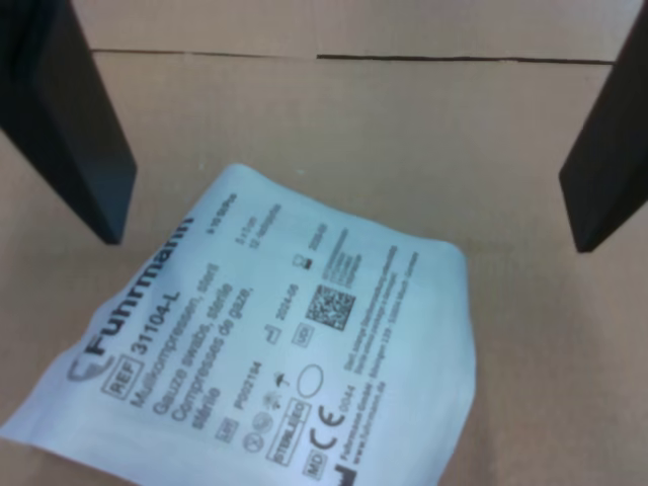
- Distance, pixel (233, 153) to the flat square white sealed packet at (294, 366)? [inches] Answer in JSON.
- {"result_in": 3.2}
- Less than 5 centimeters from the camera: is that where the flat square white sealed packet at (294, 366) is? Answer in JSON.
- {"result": false}
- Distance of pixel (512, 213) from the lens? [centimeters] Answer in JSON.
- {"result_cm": 17.9}
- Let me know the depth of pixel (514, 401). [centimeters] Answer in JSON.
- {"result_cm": 14.8}
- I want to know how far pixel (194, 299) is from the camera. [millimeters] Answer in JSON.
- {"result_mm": 125}
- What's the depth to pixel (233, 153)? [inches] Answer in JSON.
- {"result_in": 7.1}
